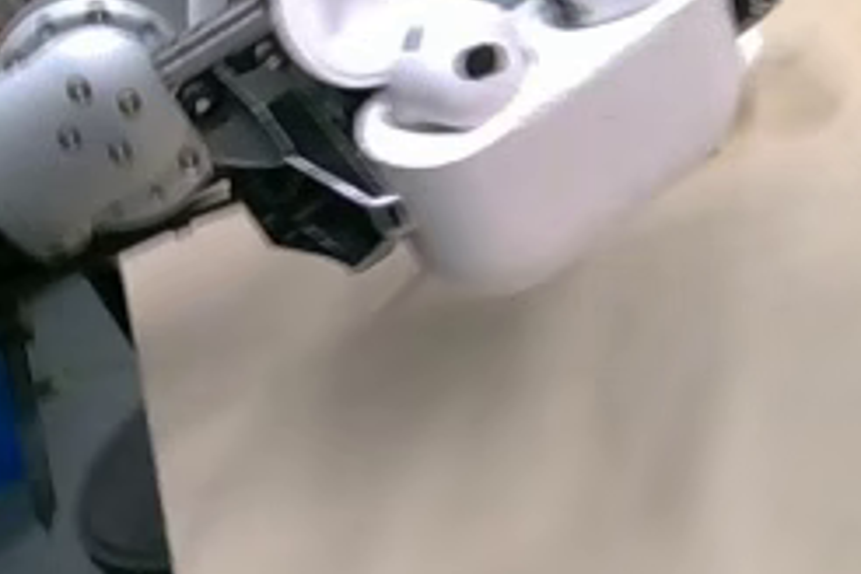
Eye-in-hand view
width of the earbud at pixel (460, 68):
0.015m
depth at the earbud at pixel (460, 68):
0.176m
